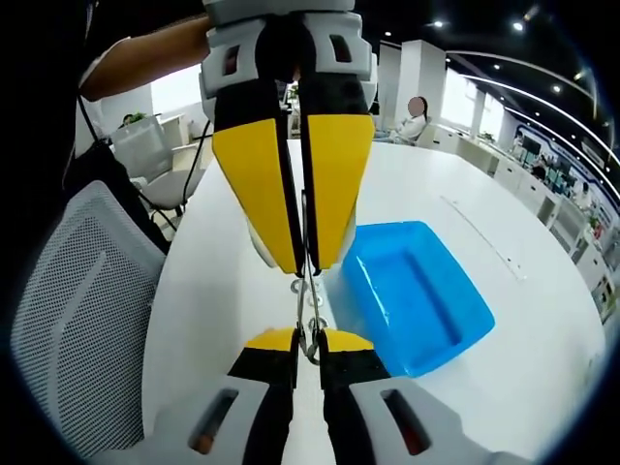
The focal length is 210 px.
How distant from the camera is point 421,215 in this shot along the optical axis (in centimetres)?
35.8

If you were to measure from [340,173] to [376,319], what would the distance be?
149 millimetres

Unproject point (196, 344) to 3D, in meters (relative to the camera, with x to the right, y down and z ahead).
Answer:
(-0.116, 0.108, 0.160)

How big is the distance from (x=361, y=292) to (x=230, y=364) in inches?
5.75

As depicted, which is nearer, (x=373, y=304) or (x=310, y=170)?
(x=310, y=170)

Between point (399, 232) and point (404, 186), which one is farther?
point (404, 186)

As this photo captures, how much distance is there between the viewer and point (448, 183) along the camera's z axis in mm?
506

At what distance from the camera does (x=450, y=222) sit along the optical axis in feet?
1.145

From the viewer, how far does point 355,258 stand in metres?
0.203

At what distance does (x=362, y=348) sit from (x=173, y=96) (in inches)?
196.87

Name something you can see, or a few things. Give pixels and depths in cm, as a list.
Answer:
- tweezers [307,321]: 19.4 cm
- blue container [416,292]: 22.1 cm

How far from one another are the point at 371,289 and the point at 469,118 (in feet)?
18.798

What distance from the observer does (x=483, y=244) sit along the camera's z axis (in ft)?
0.987

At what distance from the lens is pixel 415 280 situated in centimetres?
23.5

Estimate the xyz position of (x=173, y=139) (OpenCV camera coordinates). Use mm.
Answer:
(-2657, -1869, 2949)

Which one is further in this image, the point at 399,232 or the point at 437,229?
the point at 437,229

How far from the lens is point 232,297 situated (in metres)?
0.209

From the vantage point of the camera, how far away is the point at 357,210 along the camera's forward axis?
0.355m
